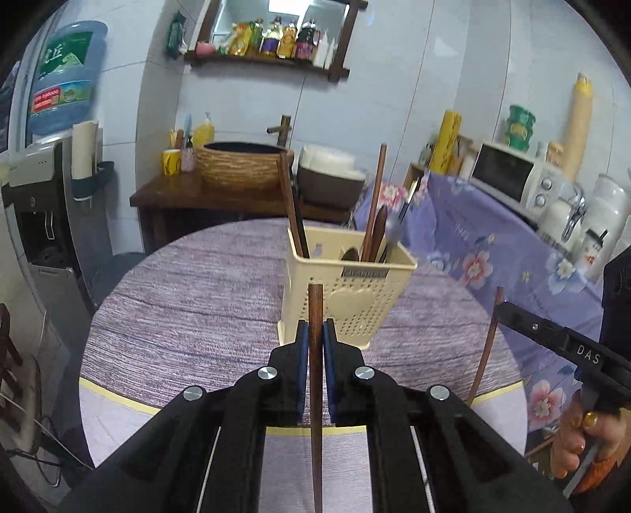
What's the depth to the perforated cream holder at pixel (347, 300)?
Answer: 0.263 metres.
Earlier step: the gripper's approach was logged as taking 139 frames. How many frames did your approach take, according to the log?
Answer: 139 frames
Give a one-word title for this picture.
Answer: Chopsticks
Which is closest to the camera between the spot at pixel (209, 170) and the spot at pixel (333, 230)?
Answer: The spot at pixel (333, 230).
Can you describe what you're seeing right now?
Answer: My gripper is holding a brown stick upright over a round table, with a holder of chopsticks and utensils in front of it and shelves, a water dispenser and a microwave behind.
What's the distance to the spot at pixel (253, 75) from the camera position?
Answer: 0.834 metres.
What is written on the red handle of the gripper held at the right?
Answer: The handle is black; it reads DAS.
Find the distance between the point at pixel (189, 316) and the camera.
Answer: 0.316 metres.
